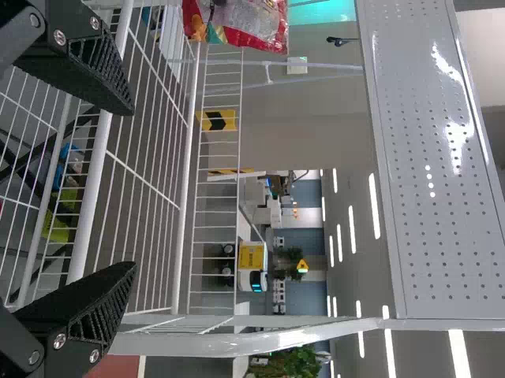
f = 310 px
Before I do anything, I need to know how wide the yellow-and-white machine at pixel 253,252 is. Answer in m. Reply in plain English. 0.44 m wide.
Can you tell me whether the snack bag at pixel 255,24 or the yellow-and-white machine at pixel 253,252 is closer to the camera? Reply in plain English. The snack bag, it seems.
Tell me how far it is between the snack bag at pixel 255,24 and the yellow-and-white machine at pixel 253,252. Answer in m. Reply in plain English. About 4.43 m apart.
